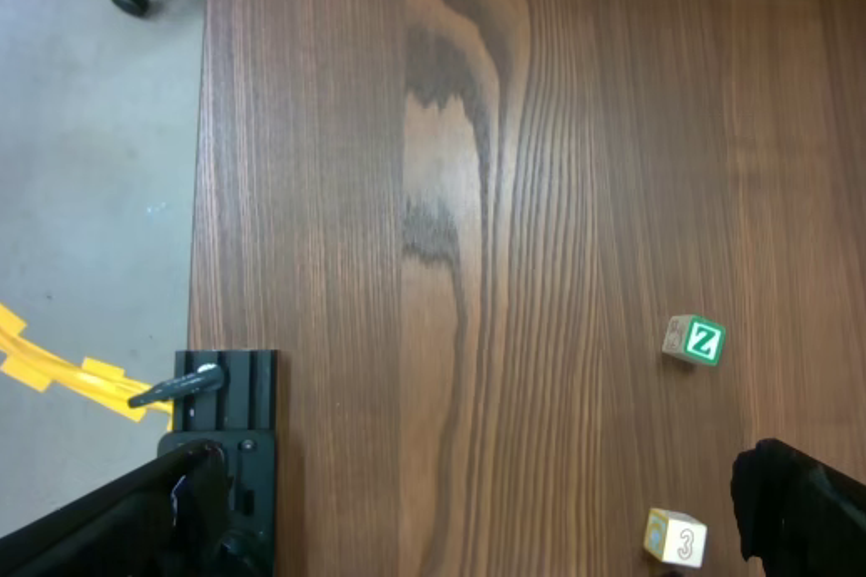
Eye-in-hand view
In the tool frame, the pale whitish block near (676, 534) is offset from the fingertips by 13.1 cm right, 25.5 cm down and 18.9 cm forward.
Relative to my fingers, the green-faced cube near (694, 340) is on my right.
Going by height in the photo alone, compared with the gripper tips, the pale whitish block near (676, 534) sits lower.
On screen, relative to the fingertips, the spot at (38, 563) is lower.
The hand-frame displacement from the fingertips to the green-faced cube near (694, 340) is 15.1 cm right, 14.5 cm down and 26.7 cm forward.
